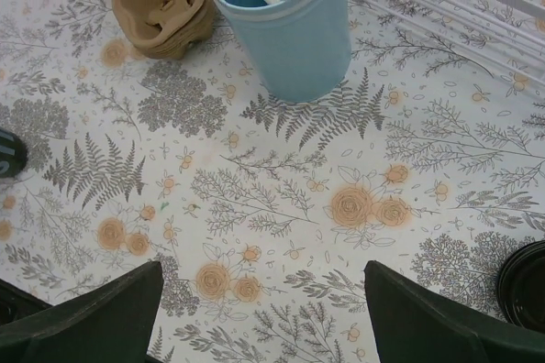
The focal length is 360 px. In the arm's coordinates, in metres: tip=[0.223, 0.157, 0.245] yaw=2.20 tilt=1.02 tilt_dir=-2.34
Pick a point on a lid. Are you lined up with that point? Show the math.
Lid: pixel (527, 286)
Going straight down, the gripper lands at: (325, 269)
Offset right in the image ≈ 0.173 m
Offset up in the image ≈ -0.015 m
Image right, in the arm's axes = (cos(yaw), sin(yaw)) = (cos(2.20), sin(2.20)) = (-0.589, 0.808)
Image up, in the arm's axes = (-sin(yaw), cos(yaw)) = (-0.808, -0.589)
Move = offset right × image right + offset up × image up = 0.173 × (-0.589, 0.808) + (-0.015) × (-0.808, -0.589) = (-0.090, 0.149) m
Goal = tip + move = (0.223, 0.157) + (-0.090, 0.149) = (0.133, 0.306) m
Distance to move = √((-0.090)² + 0.149²) = 0.174 m
Lined up (within 0.02 m)? 0.174 ≥ 0.02, so no
